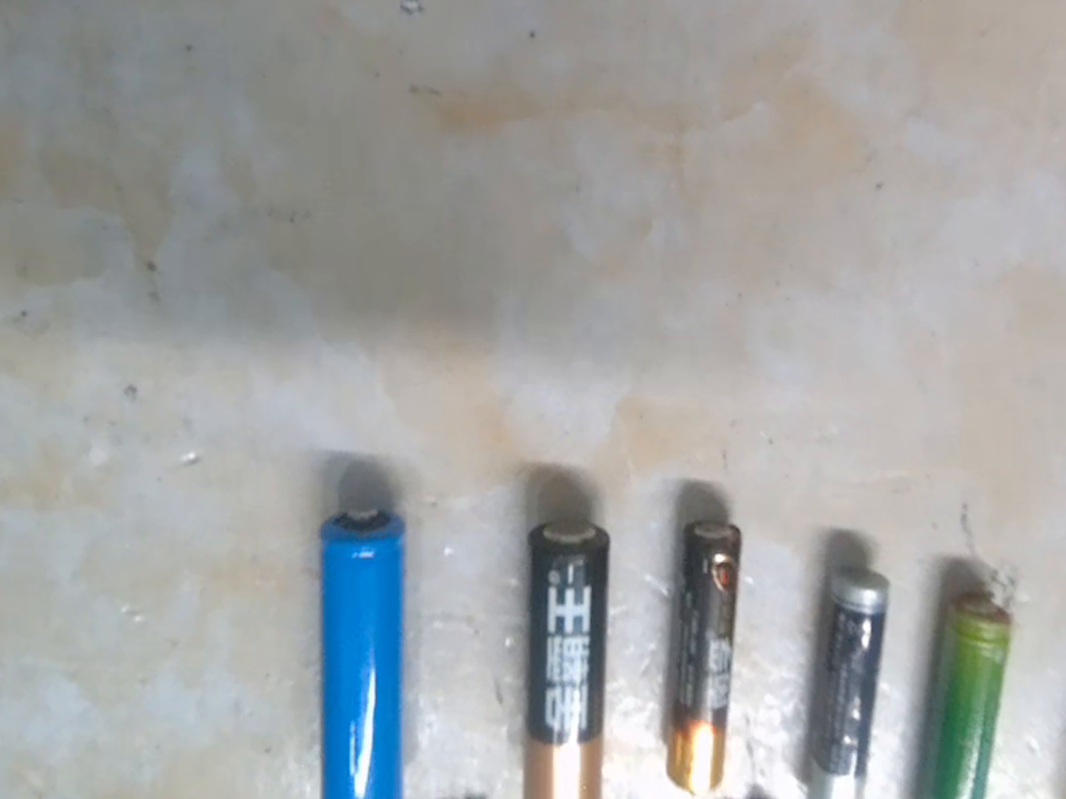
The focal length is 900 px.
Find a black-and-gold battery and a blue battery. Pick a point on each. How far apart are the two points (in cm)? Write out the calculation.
Black-and-gold battery: pixel (705, 595), depth ≈ 15.0 cm
Blue battery: pixel (365, 540), depth ≈ 14.5 cm
Offset in the image plane ≈ 5.6 cm
Depth offset = 15.0 - 14.5 = 0.5 cm
Total distance = √(offset in the image plane² + depth offset²) = √(5.6² + 0.5²) = 5.6 cm
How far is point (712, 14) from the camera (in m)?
0.147
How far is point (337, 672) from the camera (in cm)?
14.8
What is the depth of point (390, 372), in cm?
15.4
